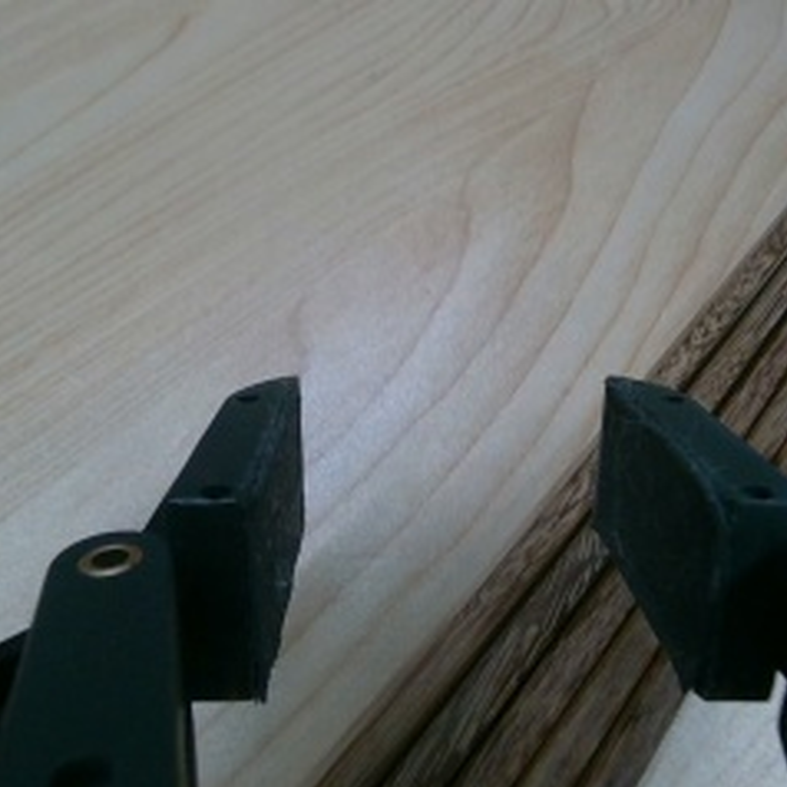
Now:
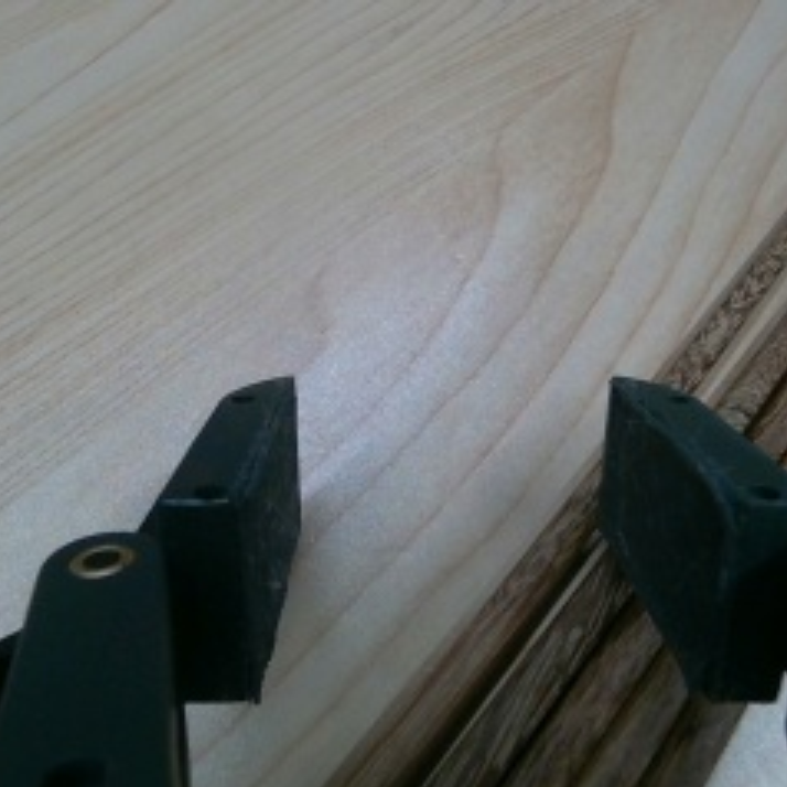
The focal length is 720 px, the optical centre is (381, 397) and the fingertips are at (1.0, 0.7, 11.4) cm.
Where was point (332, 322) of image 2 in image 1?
[311, 347]
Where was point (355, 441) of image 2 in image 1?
[332, 457]
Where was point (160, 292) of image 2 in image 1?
[152, 319]
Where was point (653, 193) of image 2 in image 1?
[609, 229]
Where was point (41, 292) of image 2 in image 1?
[40, 319]
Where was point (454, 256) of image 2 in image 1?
[425, 287]
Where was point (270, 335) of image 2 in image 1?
[254, 359]
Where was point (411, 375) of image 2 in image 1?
[384, 396]
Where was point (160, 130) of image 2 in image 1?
[152, 168]
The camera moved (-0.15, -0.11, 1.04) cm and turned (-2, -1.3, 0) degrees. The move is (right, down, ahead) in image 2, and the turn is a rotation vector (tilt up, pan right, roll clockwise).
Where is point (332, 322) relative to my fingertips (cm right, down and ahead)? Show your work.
In image 1: (311, 347)
Lens distortion: small
Without the rotation = (311, 347) rotated by (2, 1.3, 0) degrees = (327, 322)
Parallax in x = 327 - 332 = -5 px, too small to triangulate
Depth by eye ≈ 13.0 cm
Right of the camera = (x - centre x) · depth / focal length = (332 - 381) · 13.0 / 720 = -0.9 cm
Down from the camera = (y - centre y) · depth / focal length = (322 - 397) · 13.0 / 720 = -1.4 cm
Offset = (right, down, depth) - fingertips = (-0.9, -1.4, 13.0) - (1.0, 0.7, 11.4) = (-1.9, -2.1, 1.6) cm
If I closed now, would that point be between the fingertips? no
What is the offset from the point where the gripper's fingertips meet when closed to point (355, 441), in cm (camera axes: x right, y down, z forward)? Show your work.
In image 1: (332, 457)
Lens distortion: small
Without the rotation = (332, 457) rotated by (2, 1.3, 0) degrees = (348, 432)
Parallax in y = 432 - 441 = -9 px, too small to triangulate
Depth by eye ≈ 11.9 cm
Right of the camera = (x - centre x) · depth / focal length = (355 - 381) · 11.9 / 720 = -0.4 cm
Down from the camera = (y - centre y) · depth / focal length = (441 - 397) · 11.9 / 720 = 0.7 cm
Offset = (right, down, depth) - fingertips = (-0.4, 0.7, 11.9) - (1.0, 0.7, 11.4) = (-1.4, 0.0, 0.5) cm
If I closed now, would that point be between the fingertips? maybe
